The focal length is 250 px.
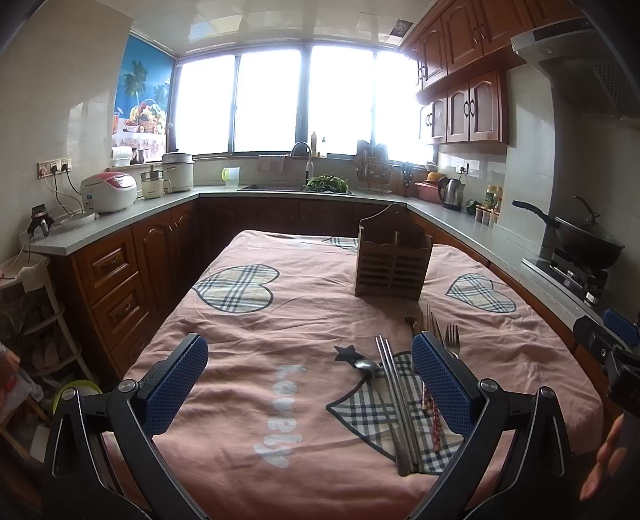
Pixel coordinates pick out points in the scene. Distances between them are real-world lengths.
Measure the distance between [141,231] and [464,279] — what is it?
1316mm

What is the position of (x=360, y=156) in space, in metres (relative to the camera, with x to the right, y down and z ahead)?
(0.415, -0.839, 1.795)

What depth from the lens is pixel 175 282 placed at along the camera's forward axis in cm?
136.4

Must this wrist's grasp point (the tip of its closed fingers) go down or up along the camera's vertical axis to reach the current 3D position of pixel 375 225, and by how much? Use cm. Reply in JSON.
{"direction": "up", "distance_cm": 11.3}

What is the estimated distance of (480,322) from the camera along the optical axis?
0.40 metres

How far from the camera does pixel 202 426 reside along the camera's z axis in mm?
204

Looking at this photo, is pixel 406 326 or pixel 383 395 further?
pixel 406 326

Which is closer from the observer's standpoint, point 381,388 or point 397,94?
point 381,388

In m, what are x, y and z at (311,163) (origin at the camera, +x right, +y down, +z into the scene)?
(0.023, -0.784, 1.857)

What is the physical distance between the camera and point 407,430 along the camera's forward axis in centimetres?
21.1

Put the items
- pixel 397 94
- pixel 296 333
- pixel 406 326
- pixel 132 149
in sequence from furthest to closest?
pixel 397 94 → pixel 132 149 → pixel 406 326 → pixel 296 333

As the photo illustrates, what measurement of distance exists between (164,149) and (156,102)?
50.8cm

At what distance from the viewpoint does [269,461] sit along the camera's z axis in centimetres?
17.5

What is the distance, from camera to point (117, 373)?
78.0 cm

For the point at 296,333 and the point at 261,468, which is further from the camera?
the point at 296,333

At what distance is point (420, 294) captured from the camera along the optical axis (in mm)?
505

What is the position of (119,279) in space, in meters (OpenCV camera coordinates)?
(-0.829, 0.076, 0.856)

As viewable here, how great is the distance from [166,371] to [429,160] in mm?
2533

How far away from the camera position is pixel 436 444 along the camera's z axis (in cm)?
18.7

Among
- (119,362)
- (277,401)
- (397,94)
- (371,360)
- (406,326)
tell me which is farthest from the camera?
(397,94)

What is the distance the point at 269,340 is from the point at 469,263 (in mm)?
675

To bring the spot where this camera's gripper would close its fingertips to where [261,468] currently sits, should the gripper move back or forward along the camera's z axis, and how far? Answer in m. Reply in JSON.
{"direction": "forward", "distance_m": 0.037}

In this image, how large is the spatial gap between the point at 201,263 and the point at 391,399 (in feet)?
5.65

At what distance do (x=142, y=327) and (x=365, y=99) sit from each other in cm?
248.5

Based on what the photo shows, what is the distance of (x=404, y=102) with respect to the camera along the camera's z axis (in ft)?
6.19

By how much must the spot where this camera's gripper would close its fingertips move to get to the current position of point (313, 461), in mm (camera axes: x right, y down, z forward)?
(6, 154, 48)

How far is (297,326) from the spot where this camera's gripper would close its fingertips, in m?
0.27
